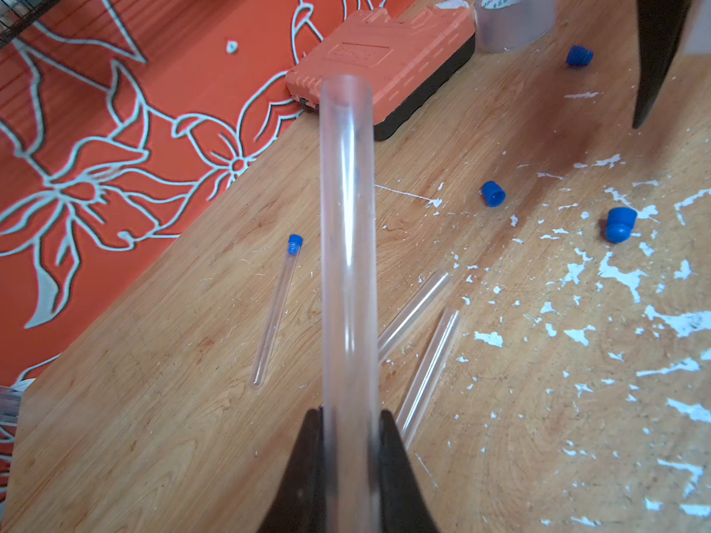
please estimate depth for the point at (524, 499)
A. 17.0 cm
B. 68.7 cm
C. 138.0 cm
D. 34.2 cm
A
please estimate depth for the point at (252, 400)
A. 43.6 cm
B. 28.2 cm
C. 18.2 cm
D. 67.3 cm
B
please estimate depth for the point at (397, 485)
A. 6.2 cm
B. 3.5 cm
A
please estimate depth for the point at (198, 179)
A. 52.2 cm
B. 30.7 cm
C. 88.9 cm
A
